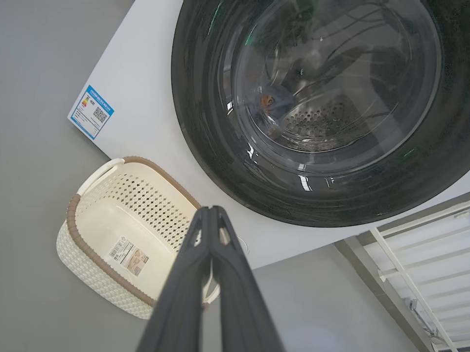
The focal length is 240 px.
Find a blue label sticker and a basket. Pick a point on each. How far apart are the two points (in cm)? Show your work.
Blue label sticker: pixel (92, 113), depth ≈ 48.5 cm
Basket: pixel (131, 208), depth ≈ 53.0 cm
Difference in the image plane ≈ 21.2 cm
Depth difference = 53.0 - 48.5 = 4.5 cm
Distance = sqrt(difference in the image plane^2 + depth difference^2) = sqrt(21.2^2 + 4.5^2) = 21.7 cm
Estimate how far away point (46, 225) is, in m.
0.407
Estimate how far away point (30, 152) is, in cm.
44.4
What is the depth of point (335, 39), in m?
0.333
